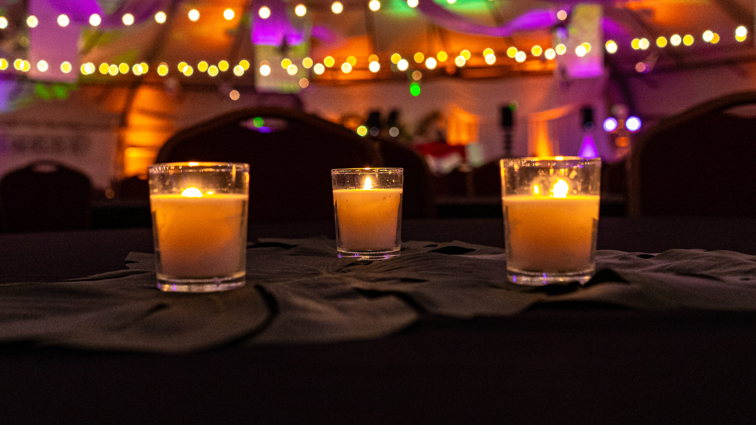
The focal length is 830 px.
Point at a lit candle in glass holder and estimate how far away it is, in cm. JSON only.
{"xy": [550, 218], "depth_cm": 43.7}
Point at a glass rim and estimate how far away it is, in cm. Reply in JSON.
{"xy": [196, 166], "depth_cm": 43.8}
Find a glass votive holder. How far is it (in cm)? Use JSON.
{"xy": [199, 225], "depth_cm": 43.2}
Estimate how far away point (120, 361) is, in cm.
31.5
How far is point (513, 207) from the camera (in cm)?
44.8
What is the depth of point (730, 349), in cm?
34.2
